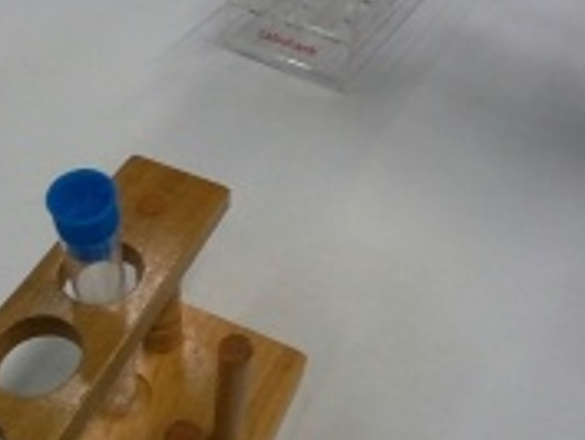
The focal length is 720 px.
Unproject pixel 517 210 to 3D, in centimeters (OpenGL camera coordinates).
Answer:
(10.6, 0.5, -34.9)

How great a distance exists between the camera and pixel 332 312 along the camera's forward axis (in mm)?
298

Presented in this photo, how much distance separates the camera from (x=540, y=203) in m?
0.354

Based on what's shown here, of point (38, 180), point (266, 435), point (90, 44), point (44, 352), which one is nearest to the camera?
point (266, 435)

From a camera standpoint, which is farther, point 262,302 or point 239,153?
point 239,153

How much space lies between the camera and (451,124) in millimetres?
389

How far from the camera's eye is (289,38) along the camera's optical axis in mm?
423

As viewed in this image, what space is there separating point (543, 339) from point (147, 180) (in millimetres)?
175

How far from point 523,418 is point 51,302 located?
178 millimetres

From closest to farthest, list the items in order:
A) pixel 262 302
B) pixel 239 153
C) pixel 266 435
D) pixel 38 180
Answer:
pixel 266 435 → pixel 262 302 → pixel 38 180 → pixel 239 153

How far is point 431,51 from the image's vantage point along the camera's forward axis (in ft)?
1.433

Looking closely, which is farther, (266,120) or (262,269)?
(266,120)

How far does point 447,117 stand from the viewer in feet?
1.292

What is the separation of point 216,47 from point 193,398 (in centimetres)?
23.7

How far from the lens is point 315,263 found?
0.316 m

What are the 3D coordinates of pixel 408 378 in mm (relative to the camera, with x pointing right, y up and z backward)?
(43, -59, -281)

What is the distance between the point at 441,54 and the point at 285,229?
0.177m

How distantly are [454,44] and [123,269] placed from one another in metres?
0.316

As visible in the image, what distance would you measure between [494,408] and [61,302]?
0.168 metres

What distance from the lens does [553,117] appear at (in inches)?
15.78

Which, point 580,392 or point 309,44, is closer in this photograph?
point 580,392

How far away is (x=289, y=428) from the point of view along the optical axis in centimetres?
26.3

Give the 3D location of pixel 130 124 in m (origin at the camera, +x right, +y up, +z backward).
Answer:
(-0.085, 0.050, -0.368)
